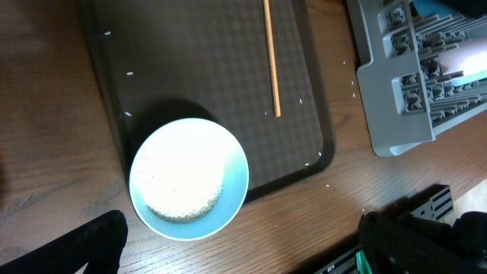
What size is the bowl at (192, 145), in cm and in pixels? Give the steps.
Physical size ~ 11.9 cm
Edge pixels: (145, 223), (232, 135)
Apparent size = sqrt((232 - 145)**2 + (223 - 135)**2) = 124 px
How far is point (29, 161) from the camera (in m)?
0.221
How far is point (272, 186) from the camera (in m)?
0.342
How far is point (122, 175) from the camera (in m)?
0.257
